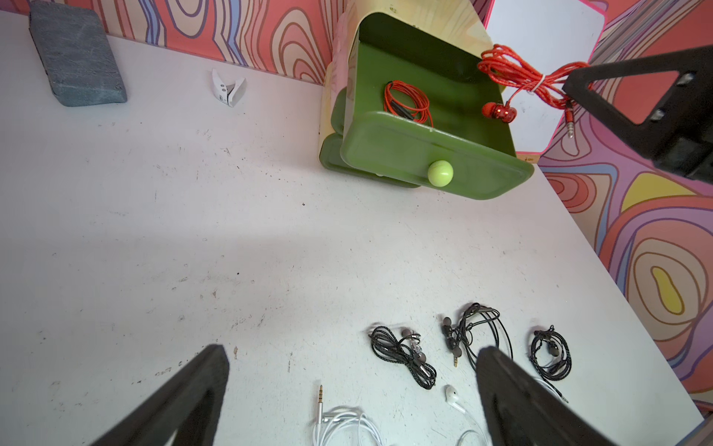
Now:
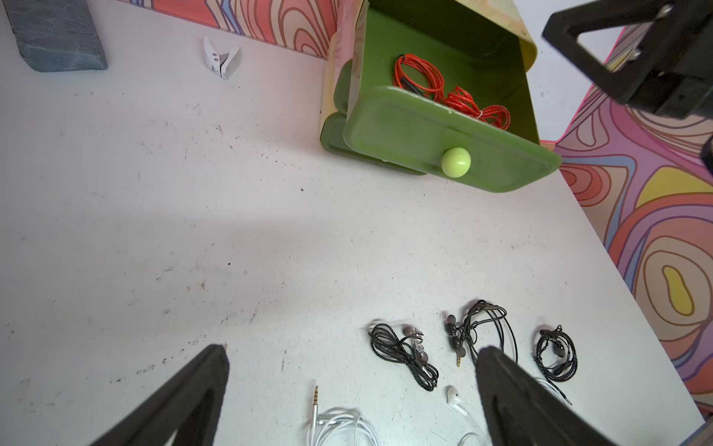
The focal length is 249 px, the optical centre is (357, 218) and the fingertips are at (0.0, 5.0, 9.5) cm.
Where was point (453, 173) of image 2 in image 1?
[438, 183]
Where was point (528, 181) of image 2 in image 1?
[508, 188]
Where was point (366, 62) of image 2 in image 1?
[359, 89]
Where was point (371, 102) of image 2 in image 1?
[363, 124]
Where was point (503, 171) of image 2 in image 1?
[488, 180]
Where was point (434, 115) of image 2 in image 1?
[418, 134]
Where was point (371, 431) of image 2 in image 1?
[374, 428]
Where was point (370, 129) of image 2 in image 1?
[364, 147]
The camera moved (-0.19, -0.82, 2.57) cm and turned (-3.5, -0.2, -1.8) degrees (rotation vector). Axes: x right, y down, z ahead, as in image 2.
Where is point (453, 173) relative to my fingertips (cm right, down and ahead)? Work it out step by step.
In image 1: (438, 183)
Lens distortion: small
Without the rotation = (438, 183) rotated by (3.5, 0.2, 1.8) degrees = (441, 170)
Disparity in x = 441 − 453 = -12 px
Pixels from centre = 441 − 357 = 84 px
Depth = (focal length × move right − pixels from centre × move ahead) / disparity = (249 × (-0.19) − 84 × 2.57) / (-12) = (-47.31 − 215.88) / (-12) = -263.19 / (-12) = 21.9 cm
Right of the camera ≈ 8.4 cm
Down from the camera ≈ -3.7 cm
Offset = (right, down, depth) − fingertips = (8.4, -3.7, 21.9) − (0.0, 5.0, 9.5) = (8.4, -8.7, 12.4) cm
Would the fingertips close on that exact spot? no
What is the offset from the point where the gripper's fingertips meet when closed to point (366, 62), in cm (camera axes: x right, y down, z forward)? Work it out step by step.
In image 1: (359, 89)
Lens distortion: small
Without the rotation = (359, 89) rotated by (3.5, 0.2, 1.8) degrees = (364, 69)
Disparity in y = 69 − 62 = 7 px, too small to triangulate
Depth by eye ≈ 25.7 cm
Right of the camera ≈ 0.9 cm
Down from the camera ≈ -15.1 cm
Offset = (right, down, depth) − fingertips = (0.9, -15.1, 25.7) − (0.0, 5.0, 9.5) = (0.9, -20.1, 16.2) cm
Would the fingertips close on that exact spot? no
